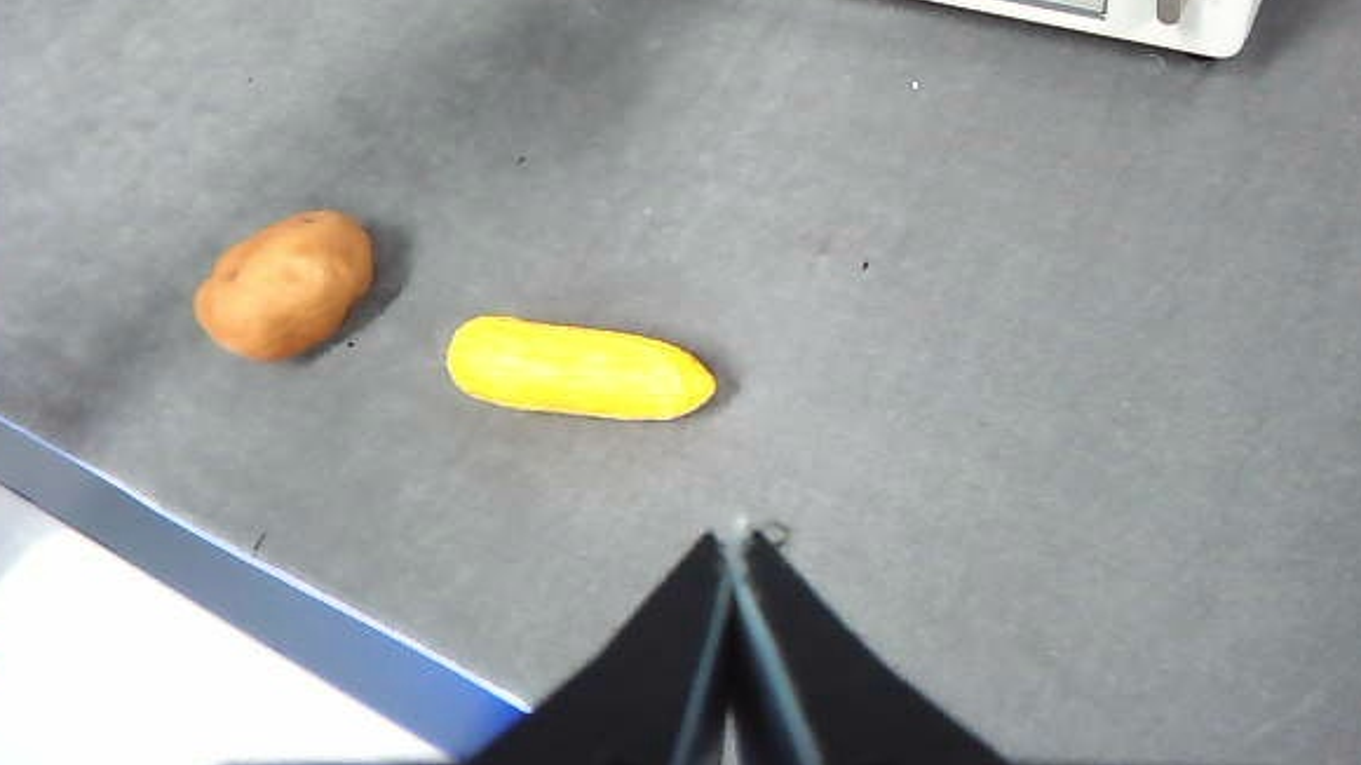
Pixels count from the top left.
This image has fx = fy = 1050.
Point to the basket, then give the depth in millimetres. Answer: Basket not found.
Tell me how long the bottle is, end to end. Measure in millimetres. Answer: Not found.
